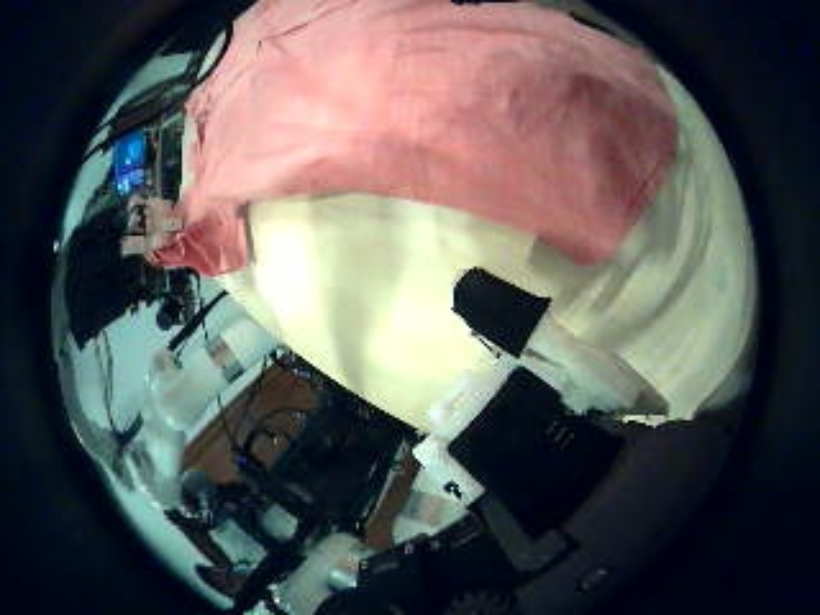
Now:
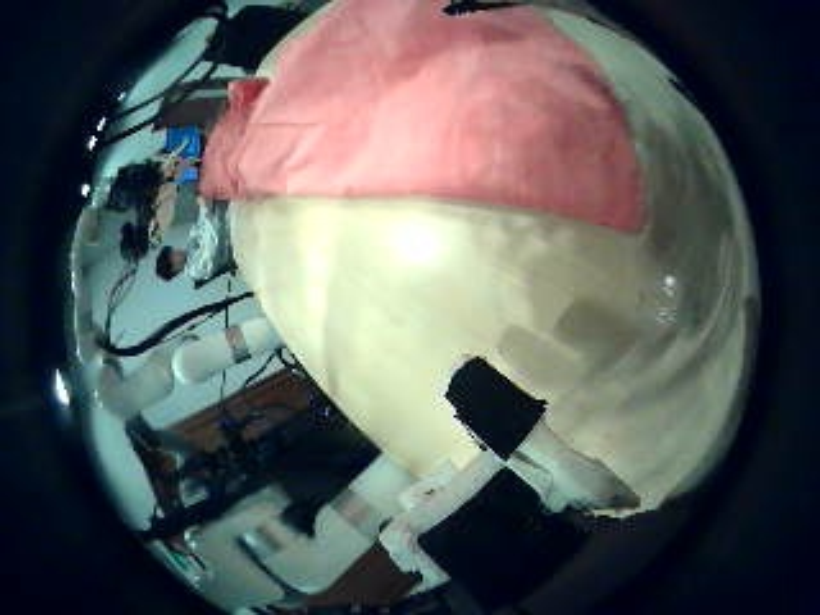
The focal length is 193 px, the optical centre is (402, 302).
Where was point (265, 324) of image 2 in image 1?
[251, 324]
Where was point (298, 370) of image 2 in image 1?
[301, 369]
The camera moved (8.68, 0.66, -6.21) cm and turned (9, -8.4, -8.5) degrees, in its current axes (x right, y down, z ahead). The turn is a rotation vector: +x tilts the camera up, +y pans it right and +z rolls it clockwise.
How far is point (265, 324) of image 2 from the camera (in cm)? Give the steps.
Match in image 1: (251, 324)
Lens distortion: too large to triangulate
Estimated depth ≈ 42.5 cm
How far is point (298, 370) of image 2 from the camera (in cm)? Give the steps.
Match in image 1: (301, 369)
Lens distortion: too large to triangulate
Estimated depth ≈ 54.8 cm
